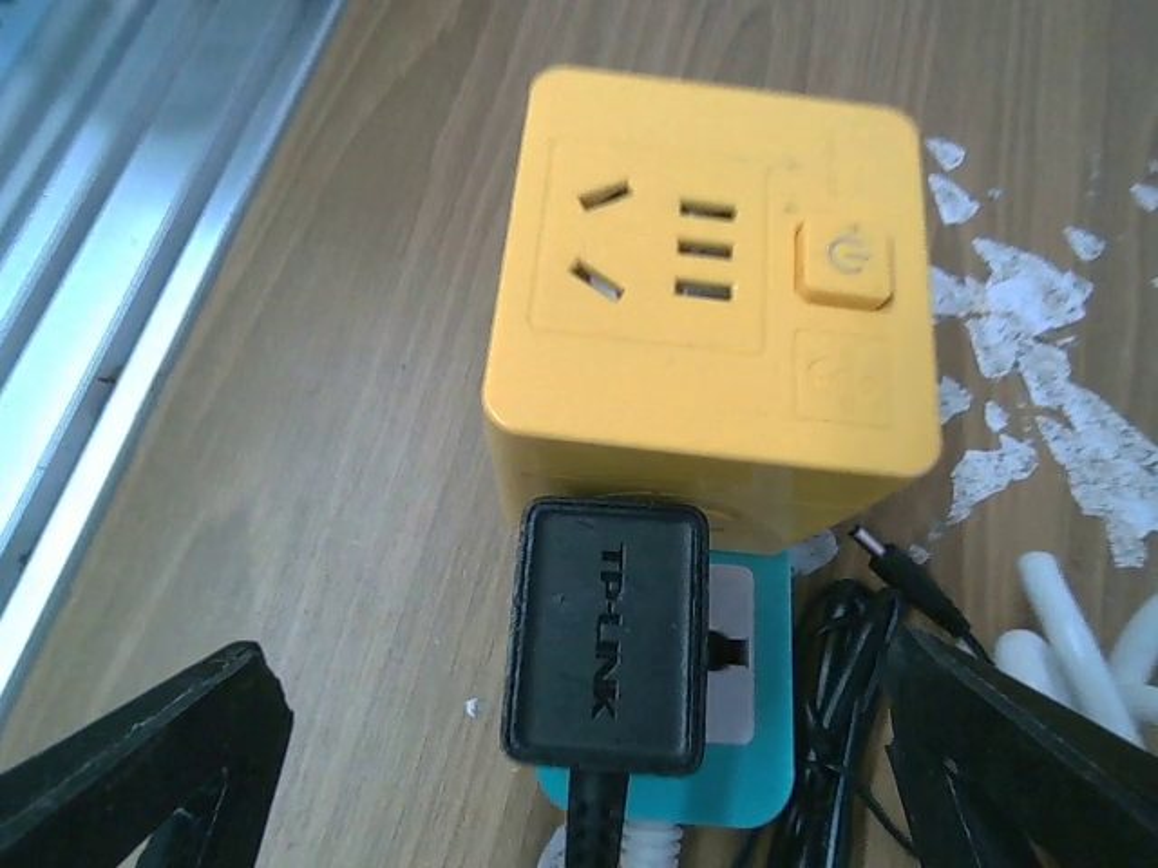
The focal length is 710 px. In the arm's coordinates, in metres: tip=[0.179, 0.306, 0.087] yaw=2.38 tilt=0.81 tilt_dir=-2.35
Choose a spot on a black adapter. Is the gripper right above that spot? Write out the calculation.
Black adapter: at (605, 697)
Spot straight below the gripper: (585, 680)
Error right in the image ≈ 0.002 m
Error up in the image ≈ -0.002 m
Image right, in the arm's axes = (cos(yaw), sin(yaw)) = (cos(2.38), sin(2.38)) = (-0.724, 0.690)
Image up, in the arm's axes = (-sin(yaw), cos(yaw)) = (-0.690, -0.724)
Move = error right × image right + error up × image up = 0.002 × (-0.724, 0.690) + (-0.002) × (-0.690, -0.724) = (0.000, 0.003) m
Target = tip + move = (0.179, 0.306) + (0.000, 0.003) = (0.179, 0.309) m
Length of the move = √(0.000² + 0.003²) = 0.003 m
Lined up (within 0.02 m)? 0.003 < 0.02, so yes
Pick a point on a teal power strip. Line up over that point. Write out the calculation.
Teal power strip: at (742, 785)
Spot straight below the gripper: (585, 680)
Error right in the image ≈ 0.030 m
Error up in the image ≈ -0.018 m
Image right, in the arm's axes = (cos(yaw), sin(yaw)) = (cos(2.38), sin(2.38)) = (-0.724, 0.690)
Image up, in the arm's axes = (-sin(yaw), cos(yaw)) = (-0.690, -0.724)
Move = error right × image right + error up × image up = 0.030 × (-0.724, 0.690) + (-0.018) × (-0.690, -0.724) = (-0.009, 0.034) m
Target = tip + move = (0.179, 0.306) + (-0.009, 0.034) = (0.170, 0.340) m
Length of the move = √((-0.009)² + 0.034²) = 0.035 m
Lined up before the move (within 0.02 m)? 0.035 ≥ 0.02, so no
